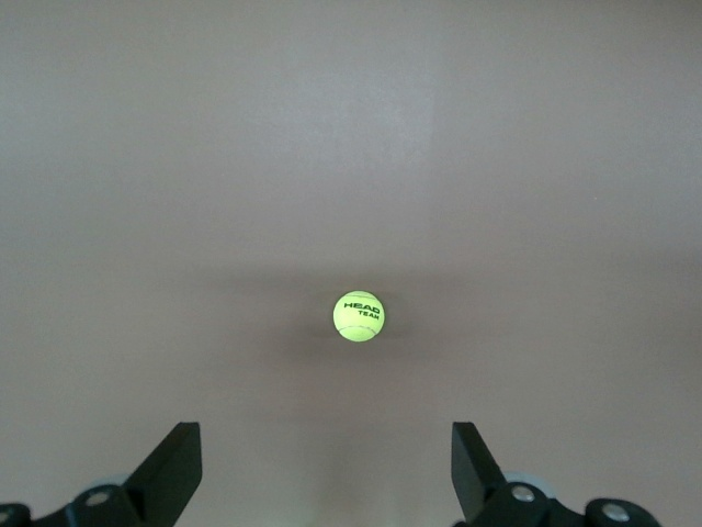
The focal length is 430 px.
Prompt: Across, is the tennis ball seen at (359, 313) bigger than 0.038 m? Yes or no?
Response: Yes.

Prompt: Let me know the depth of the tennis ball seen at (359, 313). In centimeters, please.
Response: 53.3 cm.

